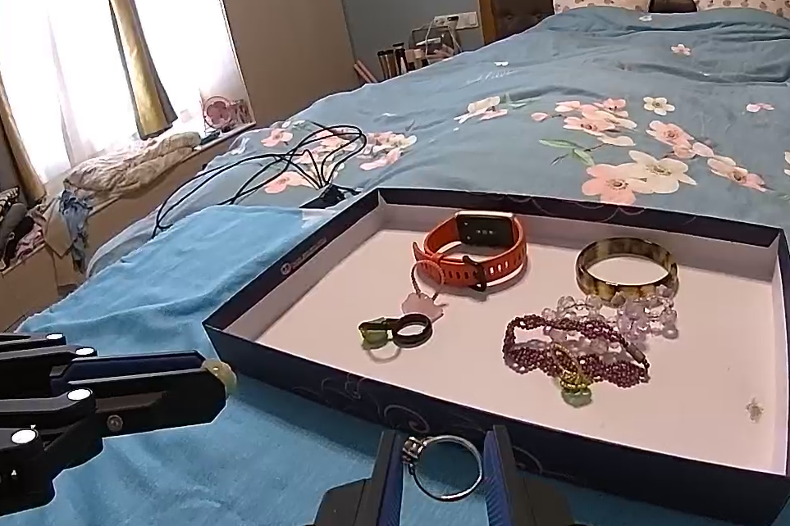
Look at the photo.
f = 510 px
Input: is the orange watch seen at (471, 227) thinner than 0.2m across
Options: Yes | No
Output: Yes
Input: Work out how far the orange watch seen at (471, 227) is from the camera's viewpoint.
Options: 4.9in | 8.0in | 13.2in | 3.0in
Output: 13.2in
